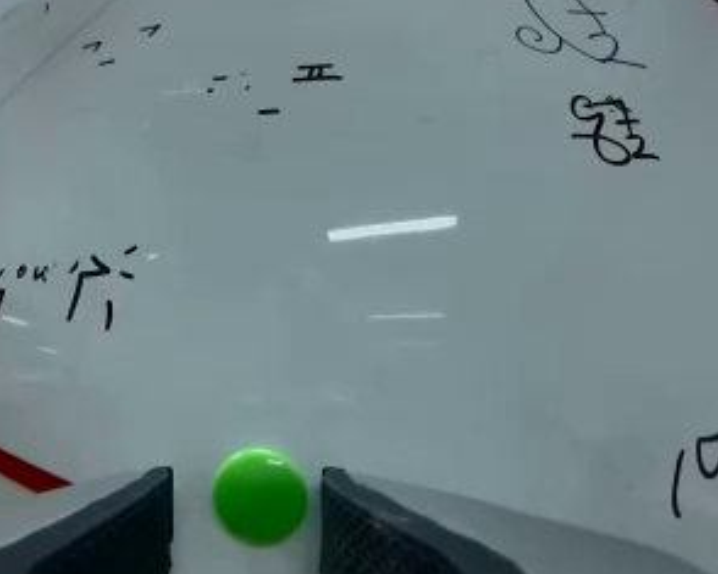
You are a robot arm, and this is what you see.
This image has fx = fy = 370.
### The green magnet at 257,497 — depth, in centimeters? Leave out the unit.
10.4

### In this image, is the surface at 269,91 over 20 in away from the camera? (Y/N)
N

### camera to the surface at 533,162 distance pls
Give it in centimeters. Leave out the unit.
15.8

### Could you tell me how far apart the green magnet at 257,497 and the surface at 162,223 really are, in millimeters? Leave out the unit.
112

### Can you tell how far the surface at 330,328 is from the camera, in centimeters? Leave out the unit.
12.8

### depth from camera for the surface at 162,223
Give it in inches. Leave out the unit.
5.4

